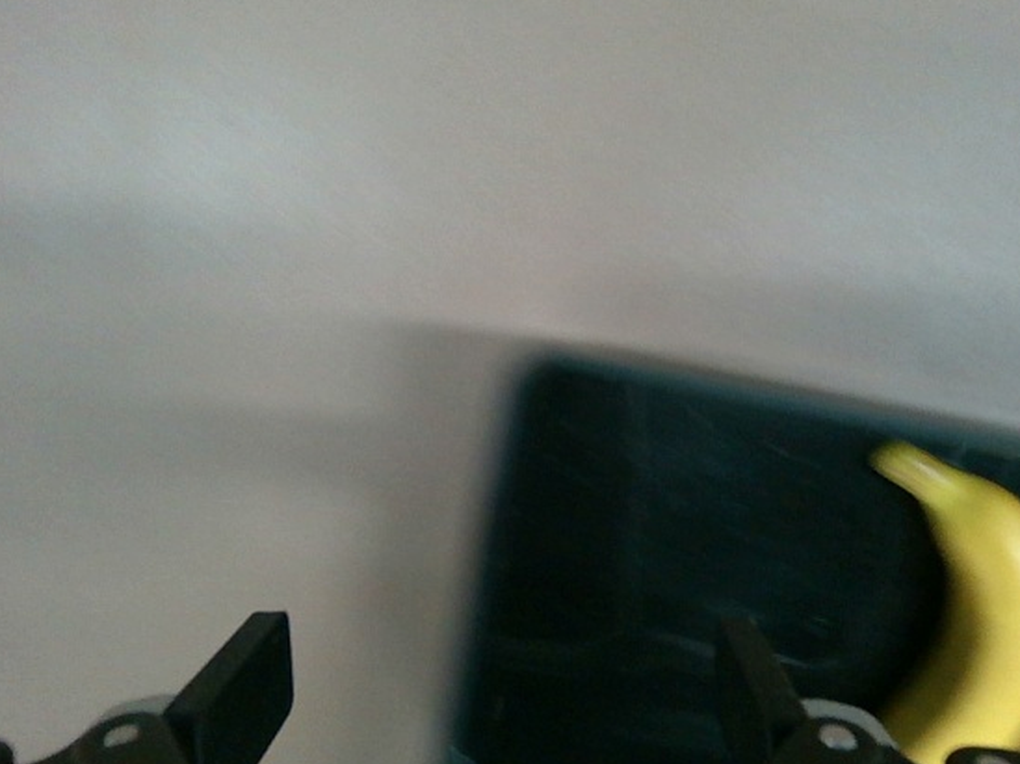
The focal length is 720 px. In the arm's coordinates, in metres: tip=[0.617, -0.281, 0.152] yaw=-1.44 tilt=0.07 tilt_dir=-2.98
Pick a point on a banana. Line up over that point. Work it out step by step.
Banana: at (985, 688)
Where the gripper would land: (524, 466)
Gap right in the picture ≈ 0.191 m
Gap up in the picture ≈ -0.090 m
Picture right, in the arm's axes = (cos(yaw), sin(yaw)) = (cos(-1.44), sin(-1.44)) = (0.130, -0.991)
Picture up, in the arm's axes = (-sin(yaw), cos(yaw)) = (0.991, 0.130)
Move = gap right · picture right + gap up · picture up = 0.191 · (0.130, -0.991) + (-0.090) · (0.991, 0.130) = (-0.064, -0.201) m
Goal = tip + move = (0.617, -0.281) + (-0.064, -0.201) = (0.553, -0.482) m
Distance to move = √((-0.064)² + (-0.201)²) = 0.211 m
Lined up before moving (within 0.02 m)? 0.211 ≥ 0.02, so no
